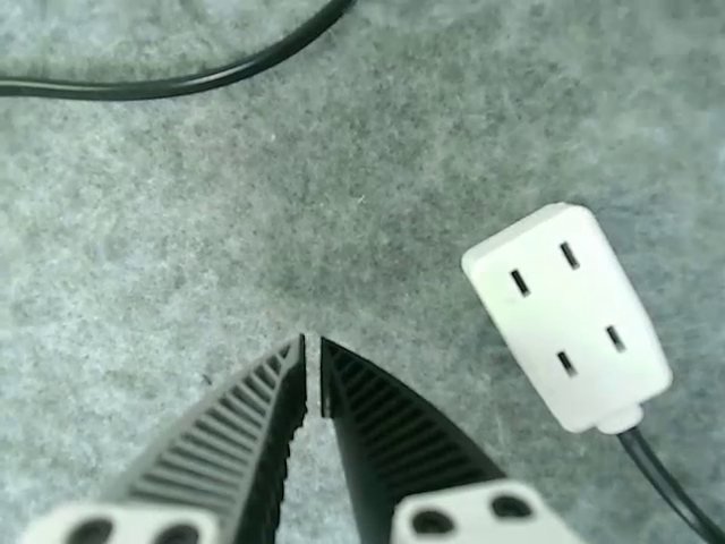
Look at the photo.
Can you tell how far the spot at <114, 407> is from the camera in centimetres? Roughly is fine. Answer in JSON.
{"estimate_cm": 15}
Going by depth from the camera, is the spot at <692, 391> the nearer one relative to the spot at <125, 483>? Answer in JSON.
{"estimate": false}
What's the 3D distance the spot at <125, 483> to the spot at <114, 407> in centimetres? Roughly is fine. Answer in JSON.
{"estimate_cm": 8}
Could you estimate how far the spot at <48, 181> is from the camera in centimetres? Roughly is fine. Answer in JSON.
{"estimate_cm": 13}
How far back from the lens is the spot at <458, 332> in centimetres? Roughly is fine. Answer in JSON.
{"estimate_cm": 14}
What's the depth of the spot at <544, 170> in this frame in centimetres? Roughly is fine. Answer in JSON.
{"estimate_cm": 13}
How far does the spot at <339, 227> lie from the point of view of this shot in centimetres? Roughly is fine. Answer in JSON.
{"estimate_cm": 13}
